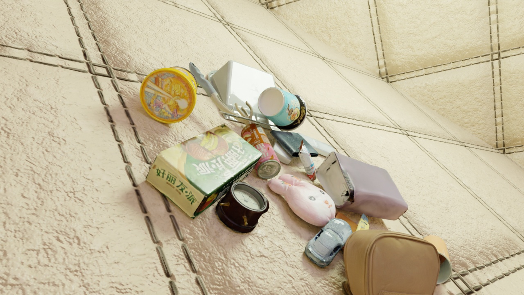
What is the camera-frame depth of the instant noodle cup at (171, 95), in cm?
84.4
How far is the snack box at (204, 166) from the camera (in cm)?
72.7
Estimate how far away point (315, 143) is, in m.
1.10
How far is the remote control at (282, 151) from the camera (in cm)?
99.9
